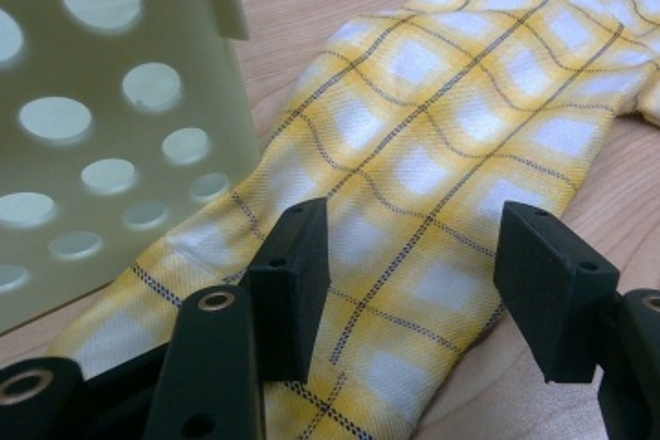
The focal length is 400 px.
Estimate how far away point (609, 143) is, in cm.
13.9
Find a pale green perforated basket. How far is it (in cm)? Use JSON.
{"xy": [121, 140], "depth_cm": 7.4}
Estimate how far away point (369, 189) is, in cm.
12.1
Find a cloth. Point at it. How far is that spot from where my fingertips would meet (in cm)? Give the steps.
Where the fingertips would meet: at (411, 246), depth ≈ 11.4 cm
Cloth: at (459, 98), depth ≈ 13.4 cm
Ahead = object depth - fingertip depth = 13.4 - 11.4 = 2.0 cm
Right of the fingertips ≈ 1.8 cm
Down from the fingertips ≈ -4.9 cm
Total distance = √(ahead² + right² + down²) = √(2.0² + 1.8² + (-4.9)²) = 5.6 cm
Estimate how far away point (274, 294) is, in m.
0.067
